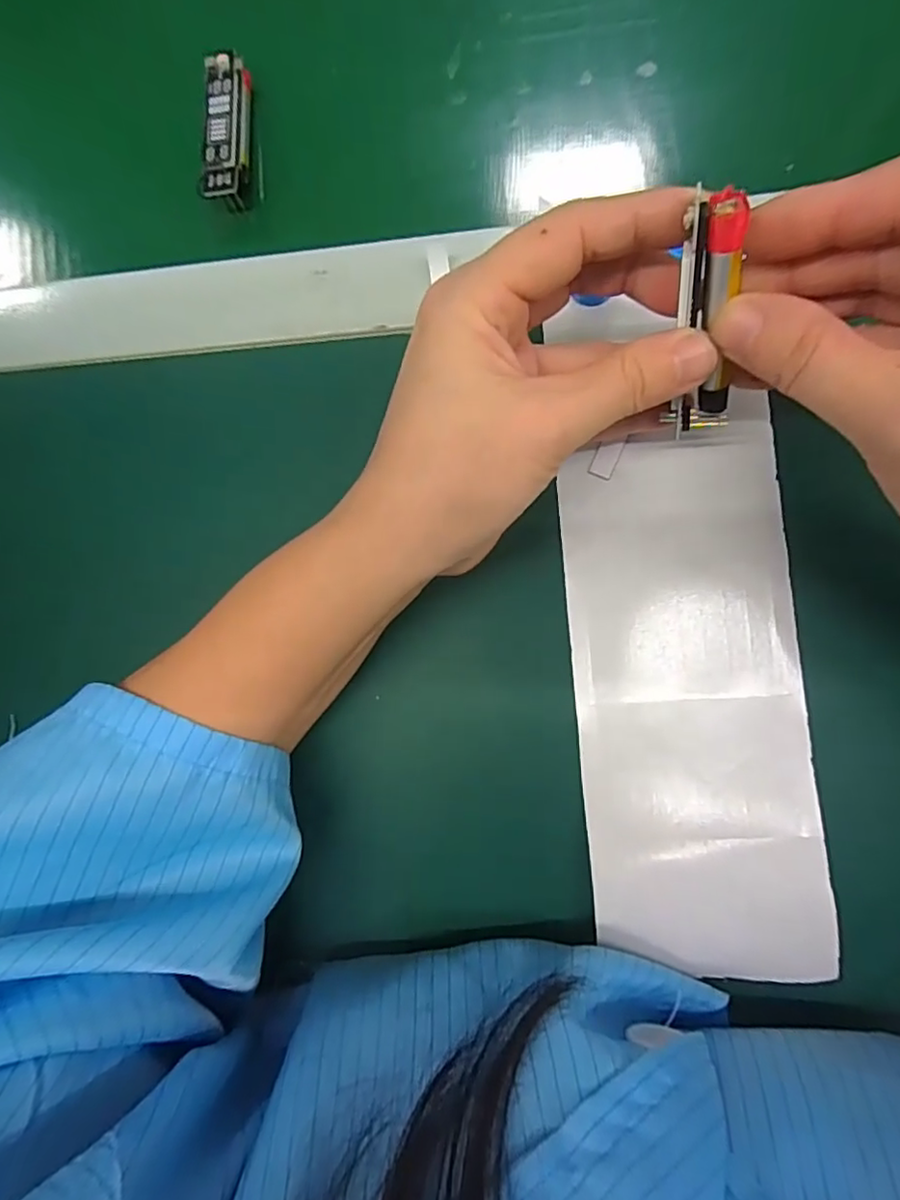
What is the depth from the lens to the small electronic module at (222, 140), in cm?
26.0
